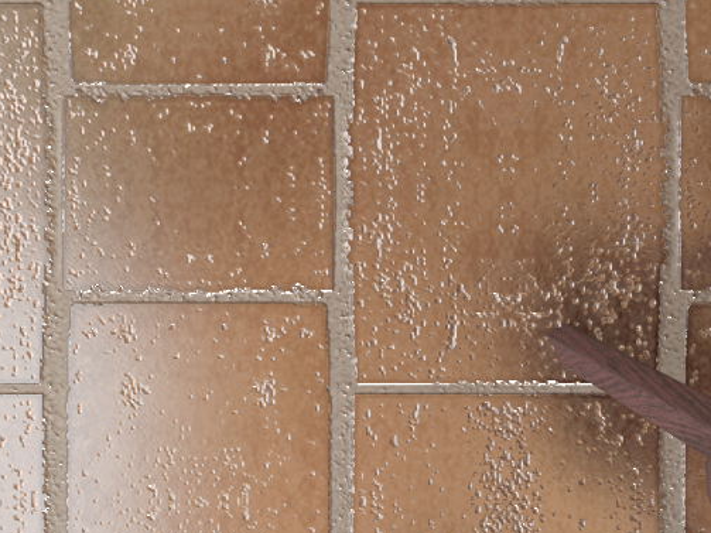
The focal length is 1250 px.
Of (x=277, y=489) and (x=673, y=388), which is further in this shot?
(x=277, y=489)

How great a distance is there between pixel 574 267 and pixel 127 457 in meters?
0.64

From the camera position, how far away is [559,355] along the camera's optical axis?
1654 millimetres

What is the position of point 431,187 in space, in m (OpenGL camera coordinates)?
(0.10, 0.11, -1.66)

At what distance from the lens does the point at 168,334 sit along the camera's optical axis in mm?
1675

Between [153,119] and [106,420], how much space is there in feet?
1.33

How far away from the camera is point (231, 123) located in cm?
167

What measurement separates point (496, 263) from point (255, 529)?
0.48 metres

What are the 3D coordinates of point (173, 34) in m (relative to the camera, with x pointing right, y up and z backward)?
(-0.24, 0.31, -1.67)

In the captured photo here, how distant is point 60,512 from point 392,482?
17.5 inches

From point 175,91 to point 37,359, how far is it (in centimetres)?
40

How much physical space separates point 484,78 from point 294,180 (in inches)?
11.2

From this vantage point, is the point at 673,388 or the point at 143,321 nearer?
the point at 673,388

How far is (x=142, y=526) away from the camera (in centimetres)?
168

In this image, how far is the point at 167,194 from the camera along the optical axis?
1.67m

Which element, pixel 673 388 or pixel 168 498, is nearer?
pixel 673 388

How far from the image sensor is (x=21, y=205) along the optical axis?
66.1 inches

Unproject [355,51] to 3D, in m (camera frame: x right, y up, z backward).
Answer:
(0.00, 0.29, -1.66)

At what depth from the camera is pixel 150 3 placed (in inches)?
65.8

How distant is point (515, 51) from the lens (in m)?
1.66

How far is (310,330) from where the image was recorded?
167 centimetres
